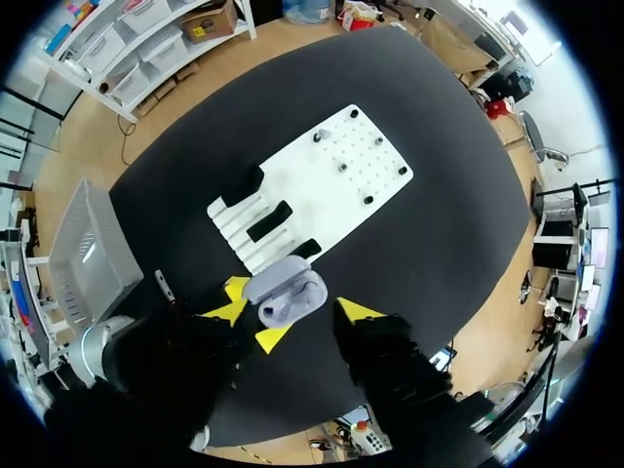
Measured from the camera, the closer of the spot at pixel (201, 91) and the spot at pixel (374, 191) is the spot at pixel (374, 191).
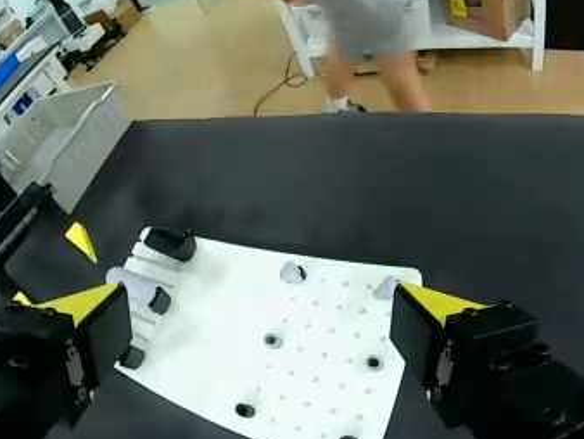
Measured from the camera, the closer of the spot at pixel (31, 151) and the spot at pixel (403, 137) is the spot at pixel (403, 137).
